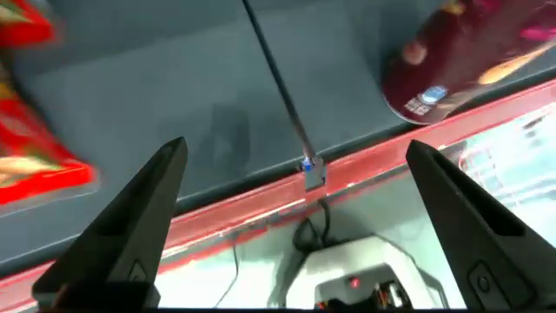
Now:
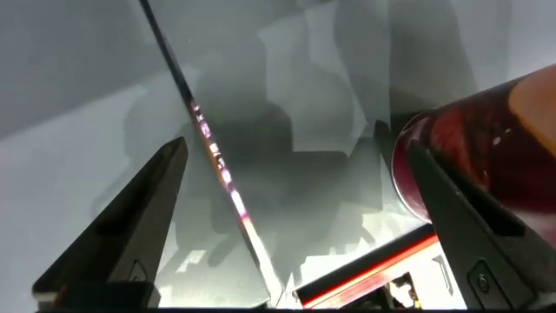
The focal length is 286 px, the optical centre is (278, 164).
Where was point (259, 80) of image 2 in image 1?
[308, 26]
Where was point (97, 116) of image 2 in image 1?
[206, 36]
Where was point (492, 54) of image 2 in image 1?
hidden
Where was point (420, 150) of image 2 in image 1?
on the gripper
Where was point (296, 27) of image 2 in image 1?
out of view
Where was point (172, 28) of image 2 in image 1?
out of view
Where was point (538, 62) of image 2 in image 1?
hidden
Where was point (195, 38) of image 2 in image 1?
out of view
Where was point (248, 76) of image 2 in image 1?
[302, 23]
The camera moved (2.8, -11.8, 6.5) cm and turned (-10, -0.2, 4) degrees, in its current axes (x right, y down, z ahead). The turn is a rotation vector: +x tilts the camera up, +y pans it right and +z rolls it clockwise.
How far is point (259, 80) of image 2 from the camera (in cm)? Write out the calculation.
Same point in image 1: (308, 26)
Lens distortion: small
Corrected for the turn = (308, 26) rotated by (10, 0.2, -4) degrees = (300, -44)
Shift in y = -44 - 80 = -124 px
Pixels from centre = -44 - 164 = -208 px
Depth = (focal length * move down - pixels from centre * move ahead) / shift = (286 * (-11.8) - (-208) * 6.5) / (-124) = (-3374.8 - (-1352)) / (-124) = -2022.8 / (-124) = 16.3 cm
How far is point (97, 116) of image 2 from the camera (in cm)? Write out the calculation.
Same point in image 1: (206, 36)
Lens distortion: small
Corrected for the turn = (206, 36) rotated by (10, 0.2, -4) degrees = (188, -23)
Shift in y = -23 - 116 = -139 px
Pixels from centre = -23 - 164 = -187 px
Depth = (focal length * move down - pixels from centre * move ahead) / shift = (286 * (-11.8) - (-187) * 6.5) / (-139) = (-3374.8 - (-1215.5)) / (-139) = -2159.3 / (-139) = 15.5 cm
